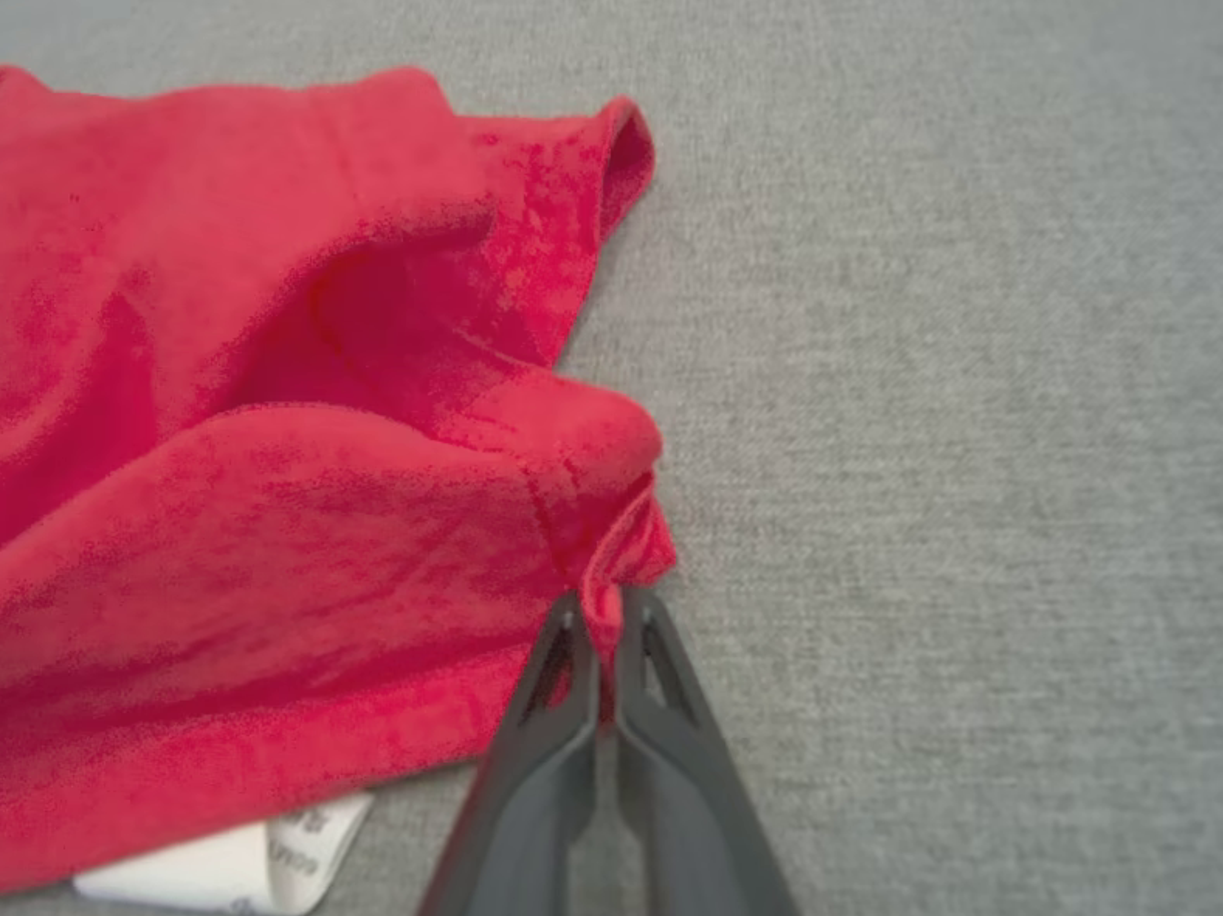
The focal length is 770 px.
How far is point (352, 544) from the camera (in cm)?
9.4
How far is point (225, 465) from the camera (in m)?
0.087
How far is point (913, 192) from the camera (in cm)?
14.1
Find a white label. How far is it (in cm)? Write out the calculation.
Location: (236, 868)
Edge pixels: (220, 833), (243, 914)
Apparent size = √((243 − 220)² + (914 − 833)²) = 84 px
Real size ≈ 1.0 cm
Depth = focal length × real size / apparent size = 770 × 1.0 / 84 = 9.2 cm
